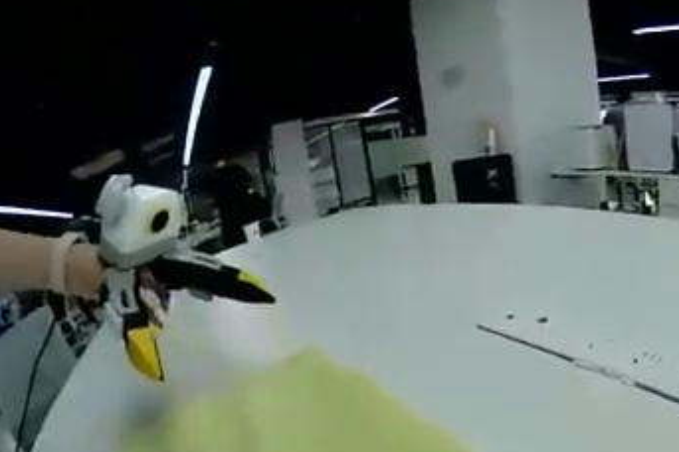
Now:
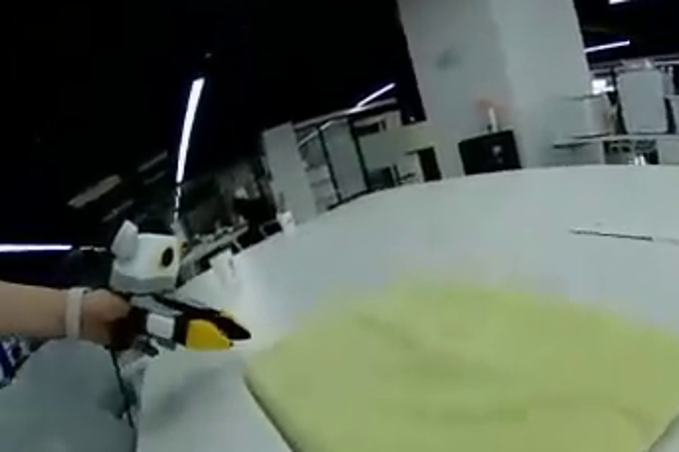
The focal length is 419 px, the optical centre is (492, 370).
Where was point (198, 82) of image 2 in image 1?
[206, 70]
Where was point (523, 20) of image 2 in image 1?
[536, 41]
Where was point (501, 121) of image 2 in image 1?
[500, 145]
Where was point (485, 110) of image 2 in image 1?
[486, 131]
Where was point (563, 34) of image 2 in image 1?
[576, 61]
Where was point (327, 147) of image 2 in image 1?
[336, 148]
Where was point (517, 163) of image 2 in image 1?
[512, 190]
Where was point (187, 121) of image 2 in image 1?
[194, 108]
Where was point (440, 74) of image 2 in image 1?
[445, 89]
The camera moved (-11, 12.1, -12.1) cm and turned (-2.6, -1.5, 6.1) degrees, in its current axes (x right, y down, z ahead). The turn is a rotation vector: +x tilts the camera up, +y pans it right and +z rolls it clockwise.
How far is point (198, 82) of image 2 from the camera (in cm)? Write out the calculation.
Same point in image 1: (206, 70)
Lens distortion: too large to triangulate
Estimated depth ≈ 288.7 cm
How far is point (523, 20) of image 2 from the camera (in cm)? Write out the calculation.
Same point in image 1: (536, 41)
Lens distortion: too large to triangulate
Estimated depth ≈ 220.2 cm
